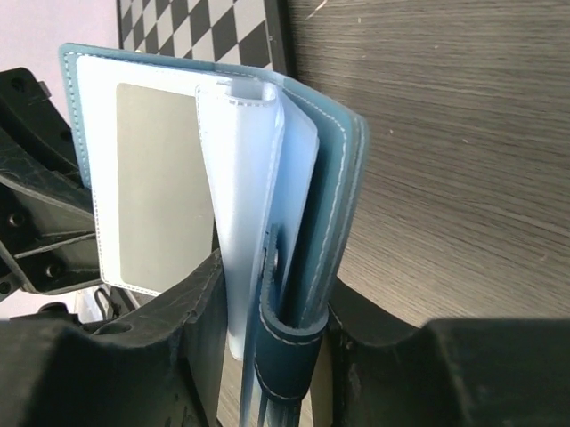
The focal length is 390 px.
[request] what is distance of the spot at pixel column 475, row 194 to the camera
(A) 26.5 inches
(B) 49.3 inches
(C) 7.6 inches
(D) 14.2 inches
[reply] C
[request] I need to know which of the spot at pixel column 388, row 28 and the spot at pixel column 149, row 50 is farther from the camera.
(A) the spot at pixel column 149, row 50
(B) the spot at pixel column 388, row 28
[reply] A
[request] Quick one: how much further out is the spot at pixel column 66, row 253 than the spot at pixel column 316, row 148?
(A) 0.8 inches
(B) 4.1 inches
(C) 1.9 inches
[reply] B
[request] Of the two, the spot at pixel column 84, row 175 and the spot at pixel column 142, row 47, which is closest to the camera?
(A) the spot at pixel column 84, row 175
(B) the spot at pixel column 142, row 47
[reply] A
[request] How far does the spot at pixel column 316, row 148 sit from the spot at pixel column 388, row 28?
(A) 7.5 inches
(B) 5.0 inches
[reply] A
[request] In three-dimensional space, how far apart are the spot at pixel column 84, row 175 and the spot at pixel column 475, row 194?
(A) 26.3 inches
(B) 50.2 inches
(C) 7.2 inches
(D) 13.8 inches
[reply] C
